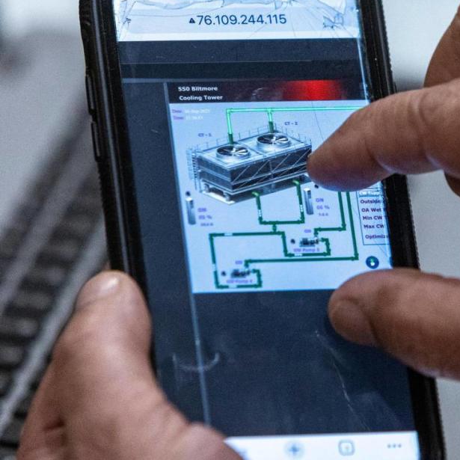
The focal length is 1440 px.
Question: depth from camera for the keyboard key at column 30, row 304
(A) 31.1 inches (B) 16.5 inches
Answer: B

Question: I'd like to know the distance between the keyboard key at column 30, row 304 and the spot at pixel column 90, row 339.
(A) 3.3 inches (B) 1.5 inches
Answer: A

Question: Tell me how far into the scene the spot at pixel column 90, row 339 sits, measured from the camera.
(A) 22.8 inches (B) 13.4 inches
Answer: B

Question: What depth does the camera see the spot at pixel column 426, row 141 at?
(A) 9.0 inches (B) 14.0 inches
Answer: B

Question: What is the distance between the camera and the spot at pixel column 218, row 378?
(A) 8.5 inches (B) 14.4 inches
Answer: B

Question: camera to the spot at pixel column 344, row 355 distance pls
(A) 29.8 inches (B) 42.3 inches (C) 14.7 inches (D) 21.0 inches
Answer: C

